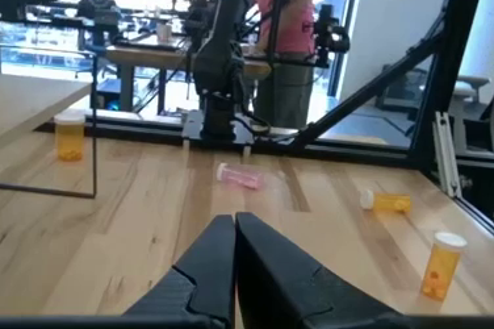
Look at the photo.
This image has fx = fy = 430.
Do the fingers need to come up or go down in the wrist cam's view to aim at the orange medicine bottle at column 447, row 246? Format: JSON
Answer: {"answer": "down"}
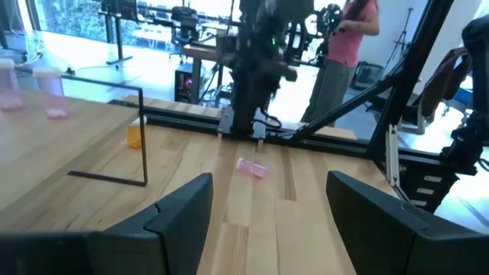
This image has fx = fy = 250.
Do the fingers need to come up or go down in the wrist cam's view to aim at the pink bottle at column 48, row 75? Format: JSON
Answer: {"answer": "up"}
